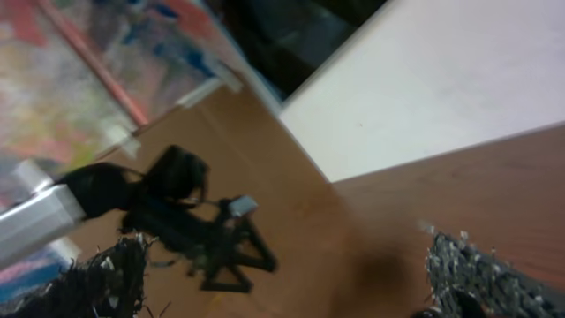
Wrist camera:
Would you say pixel (216, 87) or pixel (485, 261) is farther from the camera?
pixel (216, 87)

Along the viewing direction, how far away is pixel (21, 222)?
32.2 cm

So how far away from us is pixel (26, 286) in this picture?
79.8 cm

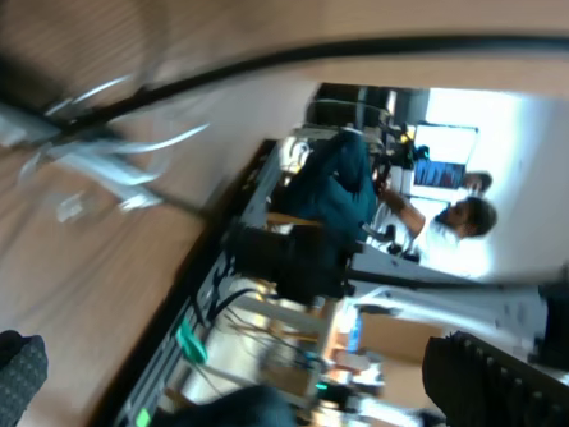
Would you say pixel (74, 253) or pixel (489, 164) is farther from the camera?
pixel (489, 164)

Along the viewing direction, how far away is pixel (62, 21)?
24.0 cm

So how far away from us is pixel (56, 78) in this picture?
24.4 cm

